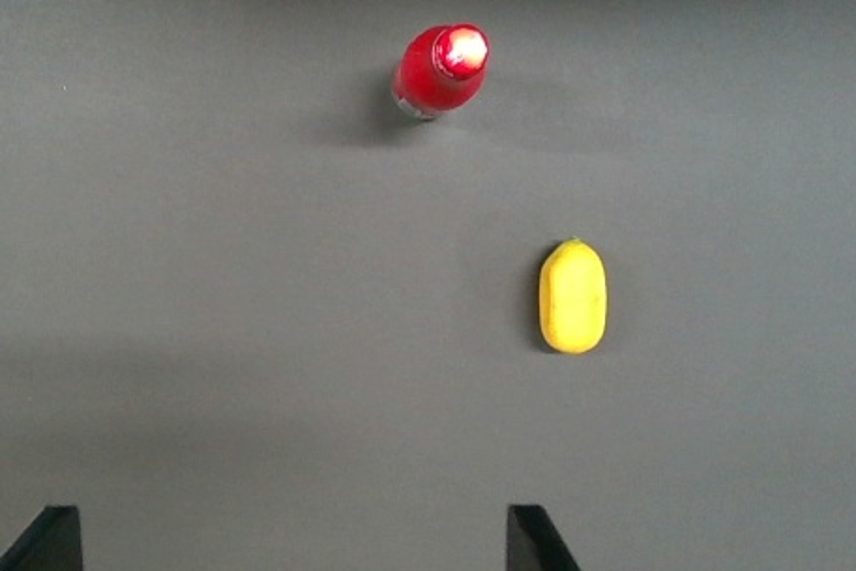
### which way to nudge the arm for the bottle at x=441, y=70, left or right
right

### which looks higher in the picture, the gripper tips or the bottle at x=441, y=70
the bottle at x=441, y=70

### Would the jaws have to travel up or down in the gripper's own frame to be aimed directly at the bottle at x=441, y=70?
up

